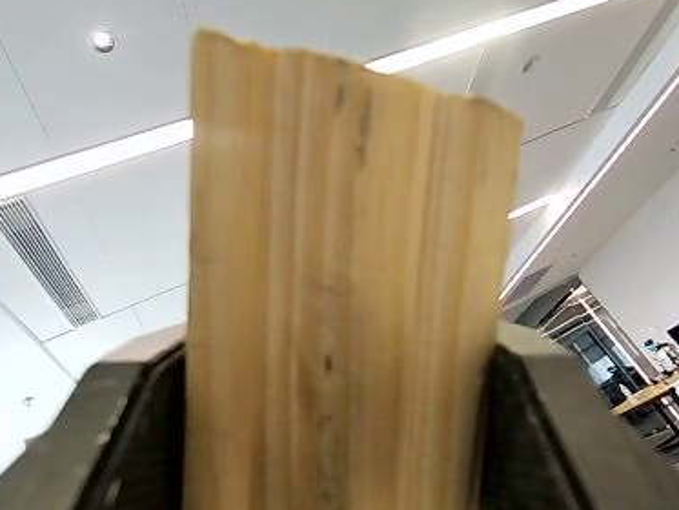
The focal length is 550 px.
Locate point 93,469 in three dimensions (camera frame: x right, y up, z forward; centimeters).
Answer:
(-2.7, -2.3, 6.0)

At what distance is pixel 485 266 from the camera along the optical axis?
7.8 cm

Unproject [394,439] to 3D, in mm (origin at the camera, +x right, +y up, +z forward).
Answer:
(8, -26, 75)

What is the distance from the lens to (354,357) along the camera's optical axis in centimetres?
7.5

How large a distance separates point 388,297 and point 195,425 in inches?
1.26

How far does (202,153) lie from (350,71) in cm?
2.3

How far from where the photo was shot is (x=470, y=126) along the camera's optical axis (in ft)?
0.250

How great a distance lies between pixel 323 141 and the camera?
0.241 ft

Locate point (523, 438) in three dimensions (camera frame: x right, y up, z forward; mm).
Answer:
(23, -23, 67)

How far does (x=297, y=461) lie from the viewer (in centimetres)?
7.5

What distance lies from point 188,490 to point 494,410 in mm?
44

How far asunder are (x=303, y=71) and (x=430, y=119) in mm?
18

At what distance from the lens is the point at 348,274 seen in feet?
0.243

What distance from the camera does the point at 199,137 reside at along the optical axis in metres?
0.076

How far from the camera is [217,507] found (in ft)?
0.248

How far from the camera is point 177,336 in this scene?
0.086 meters

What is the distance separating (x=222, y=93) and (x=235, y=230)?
18 mm

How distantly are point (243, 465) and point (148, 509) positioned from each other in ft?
0.042
